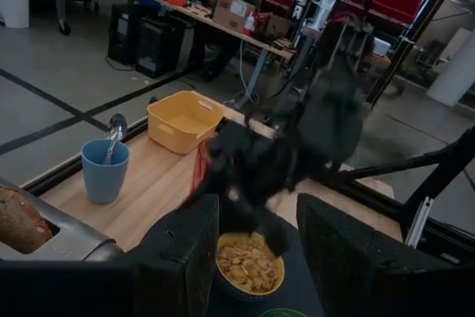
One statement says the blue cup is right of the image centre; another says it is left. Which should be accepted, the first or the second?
The second
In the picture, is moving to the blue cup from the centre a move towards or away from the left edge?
Towards
